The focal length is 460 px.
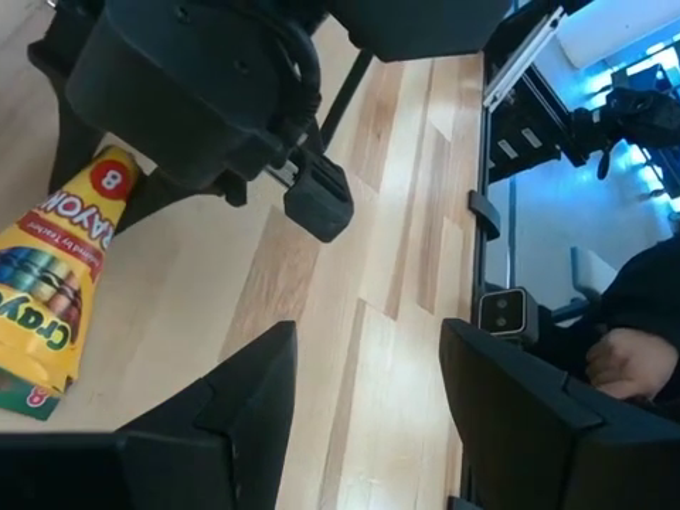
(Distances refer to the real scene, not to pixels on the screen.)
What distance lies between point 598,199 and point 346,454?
407.4 centimetres

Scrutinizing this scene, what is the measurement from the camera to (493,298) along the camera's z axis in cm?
42.9

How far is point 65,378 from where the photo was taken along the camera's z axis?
0.637 ft

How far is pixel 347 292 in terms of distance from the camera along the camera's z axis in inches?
13.17

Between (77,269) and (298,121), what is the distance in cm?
11.6

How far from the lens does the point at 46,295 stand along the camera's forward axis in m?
0.183

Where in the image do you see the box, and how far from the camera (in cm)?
[26, 289], 17.8 cm

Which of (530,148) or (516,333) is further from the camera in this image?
(530,148)

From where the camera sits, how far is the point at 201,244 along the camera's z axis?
0.868 feet

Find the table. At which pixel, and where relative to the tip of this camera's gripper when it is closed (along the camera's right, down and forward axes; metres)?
[408,284], offset (0.049, 0.004, 0.277)

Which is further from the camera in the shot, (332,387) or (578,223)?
(578,223)

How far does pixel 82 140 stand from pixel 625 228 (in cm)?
450.0

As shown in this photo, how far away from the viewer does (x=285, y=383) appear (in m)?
0.088

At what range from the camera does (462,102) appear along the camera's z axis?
22.04 inches

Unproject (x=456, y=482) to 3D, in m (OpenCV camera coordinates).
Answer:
(0.091, 0.178, 0.357)

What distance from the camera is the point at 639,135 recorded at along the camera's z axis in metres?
0.711

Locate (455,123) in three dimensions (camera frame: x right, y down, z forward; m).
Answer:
(0.133, -0.151, 0.532)

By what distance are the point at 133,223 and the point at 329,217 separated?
98 millimetres
